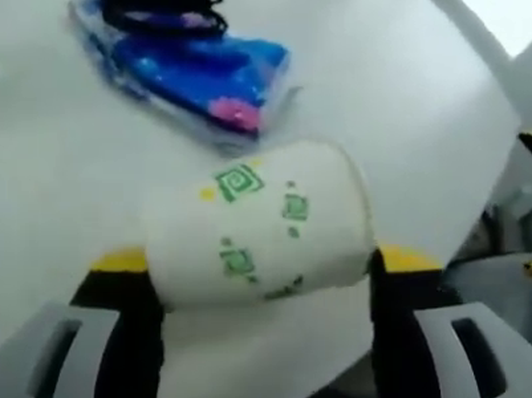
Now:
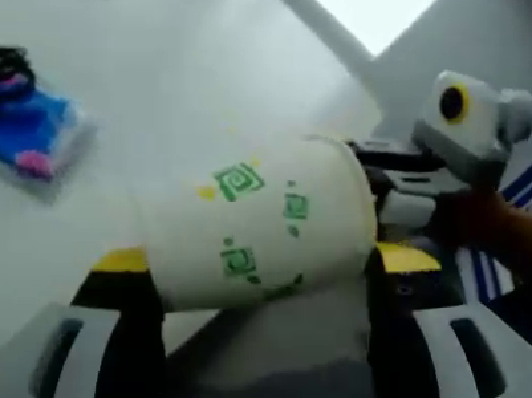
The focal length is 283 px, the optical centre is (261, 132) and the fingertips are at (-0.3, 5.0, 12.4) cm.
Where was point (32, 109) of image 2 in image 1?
[229, 52]
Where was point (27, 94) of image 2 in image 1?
[217, 36]
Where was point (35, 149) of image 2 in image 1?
[237, 97]
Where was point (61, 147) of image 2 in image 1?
[277, 98]
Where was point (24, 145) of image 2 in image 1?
[219, 92]
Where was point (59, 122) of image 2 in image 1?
[271, 70]
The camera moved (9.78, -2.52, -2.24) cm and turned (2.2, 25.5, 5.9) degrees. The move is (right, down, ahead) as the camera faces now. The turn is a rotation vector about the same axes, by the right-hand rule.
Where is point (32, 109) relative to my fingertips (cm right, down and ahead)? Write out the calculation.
In image 1: (229, 52)
Lens distortion: too large to triangulate
Depth ≈ 20.1 cm
Right of the camera ≈ -21.6 cm
Down from the camera ≈ -2.2 cm
Offset = (right, down, depth) − fingertips = (-21.6, -2.2, 20.1) − (-0.3, 5.0, 12.4) = (-21.3, -7.2, 7.7) cm
Is that point where the fingertips would close? no
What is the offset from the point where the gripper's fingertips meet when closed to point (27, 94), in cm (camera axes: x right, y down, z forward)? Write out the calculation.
In image 1: (217, 36)
Lens distortion: too large to triangulate
Depth ≈ 20.7 cm
Right of the camera ≈ -23.3 cm
Down from the camera ≈ -3.7 cm
Offset = (right, down, depth) − fingertips = (-23.3, -3.7, 20.7) − (-0.3, 5.0, 12.4) = (-23.0, -8.7, 8.3) cm
Is that point where the fingertips would close? no
